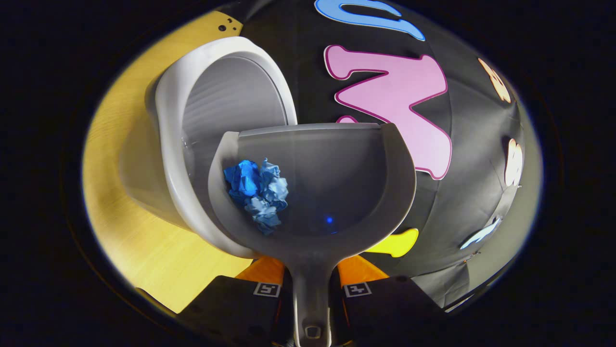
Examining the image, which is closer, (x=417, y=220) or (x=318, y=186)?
(x=318, y=186)

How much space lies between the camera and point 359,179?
0.540 ft

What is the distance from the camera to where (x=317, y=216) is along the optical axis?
6.35 inches

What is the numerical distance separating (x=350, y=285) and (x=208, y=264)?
1.247ft

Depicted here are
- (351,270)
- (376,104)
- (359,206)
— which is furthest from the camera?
(376,104)

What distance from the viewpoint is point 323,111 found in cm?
27.3

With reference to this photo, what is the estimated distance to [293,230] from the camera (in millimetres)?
158

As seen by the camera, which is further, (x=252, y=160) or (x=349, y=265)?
(x=252, y=160)

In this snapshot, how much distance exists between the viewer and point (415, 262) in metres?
0.405

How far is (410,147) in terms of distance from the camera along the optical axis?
25.1 cm

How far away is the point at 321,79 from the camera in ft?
0.816

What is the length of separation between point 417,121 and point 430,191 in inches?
7.61

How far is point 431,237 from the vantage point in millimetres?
343

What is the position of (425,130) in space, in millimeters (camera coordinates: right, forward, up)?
(234, 231, 107)

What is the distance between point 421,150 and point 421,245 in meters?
0.371

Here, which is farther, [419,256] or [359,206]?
[419,256]

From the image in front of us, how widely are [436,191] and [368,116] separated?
0.265 meters

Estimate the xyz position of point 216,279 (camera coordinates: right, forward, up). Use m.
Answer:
(-0.056, 0.061, -0.071)

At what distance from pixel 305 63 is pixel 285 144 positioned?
0.238m

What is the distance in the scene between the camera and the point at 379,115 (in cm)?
24.7

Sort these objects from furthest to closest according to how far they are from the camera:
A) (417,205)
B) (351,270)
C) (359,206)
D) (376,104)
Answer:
(417,205) → (376,104) → (359,206) → (351,270)

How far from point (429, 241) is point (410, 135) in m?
0.405

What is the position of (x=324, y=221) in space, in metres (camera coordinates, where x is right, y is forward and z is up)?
(0.017, 0.159, -0.054)
